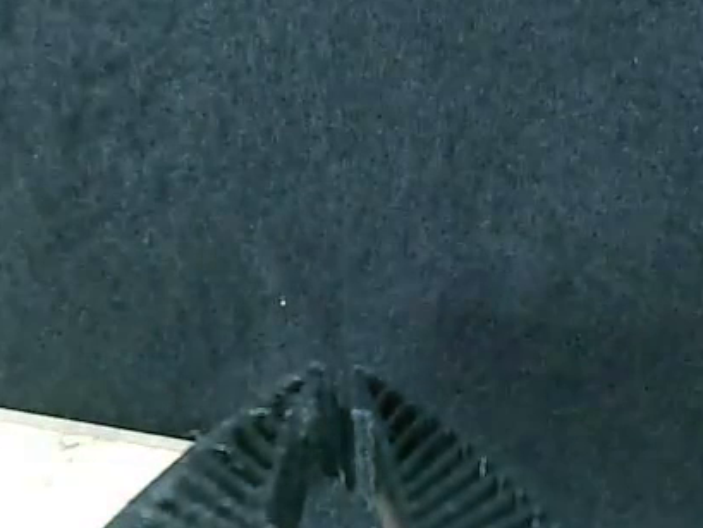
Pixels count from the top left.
Input: Are the camera and the point at (x=494, y=389) separated by more than 40 centimeters?
Output: nope
Input: Distance between the point at (x=91, y=365) and the point at (x=406, y=325) please
Output: 6.0 centimeters
Input: Tell me how far into the scene the point at (x=251, y=62) sits, measured from the camera.
Output: 14.9 centimeters
Input: For this image, determine the depth of the point at (x=91, y=365).
Output: 15.1 centimeters
